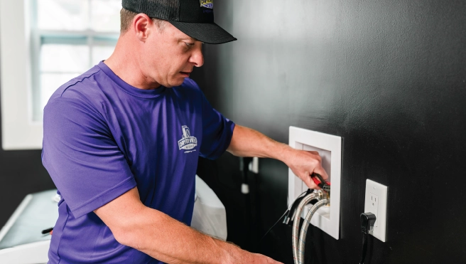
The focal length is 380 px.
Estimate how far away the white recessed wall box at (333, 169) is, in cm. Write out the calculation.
Endpoints: (290, 126), (337, 239)
True size ≈ 37.3 cm
Size in pixels = sqrt((337 - 290)^2 + (239 - 126)^2) = 122 px
Depth = focal length * true size / size in pixels = 380 * 37.3 / 122 = 116.2 cm
